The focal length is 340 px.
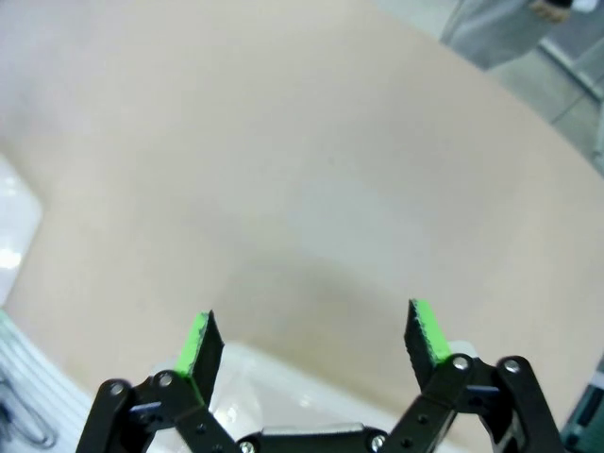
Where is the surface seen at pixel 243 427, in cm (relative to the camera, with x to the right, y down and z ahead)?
(-6.4, 20.8, 32.6)

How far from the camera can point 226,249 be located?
1.097ft

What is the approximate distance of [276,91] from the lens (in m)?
0.341

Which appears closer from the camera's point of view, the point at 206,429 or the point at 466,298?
the point at 206,429

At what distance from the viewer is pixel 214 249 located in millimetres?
334

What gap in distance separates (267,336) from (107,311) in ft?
0.598

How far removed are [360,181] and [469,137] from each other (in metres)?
0.138

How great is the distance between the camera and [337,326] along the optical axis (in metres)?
0.331

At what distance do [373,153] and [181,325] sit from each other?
26.4 centimetres

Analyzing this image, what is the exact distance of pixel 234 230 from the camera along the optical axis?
33.5 centimetres

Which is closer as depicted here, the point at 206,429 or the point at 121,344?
the point at 206,429

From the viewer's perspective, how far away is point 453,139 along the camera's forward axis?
0.338 metres

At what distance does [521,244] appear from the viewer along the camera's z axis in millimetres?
333

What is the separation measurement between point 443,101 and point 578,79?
193.2 cm

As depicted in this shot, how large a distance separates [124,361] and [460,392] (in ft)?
1.180

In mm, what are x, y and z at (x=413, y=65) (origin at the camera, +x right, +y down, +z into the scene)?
(126, -190, 343)

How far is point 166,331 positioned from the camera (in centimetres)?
33.1

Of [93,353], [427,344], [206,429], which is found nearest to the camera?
[206,429]

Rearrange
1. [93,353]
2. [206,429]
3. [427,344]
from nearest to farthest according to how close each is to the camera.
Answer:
[206,429]
[427,344]
[93,353]

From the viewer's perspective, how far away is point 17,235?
0.335m

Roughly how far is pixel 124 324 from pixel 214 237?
0.143m

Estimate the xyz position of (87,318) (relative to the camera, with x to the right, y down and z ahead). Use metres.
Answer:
(-0.246, 0.097, 0.331)
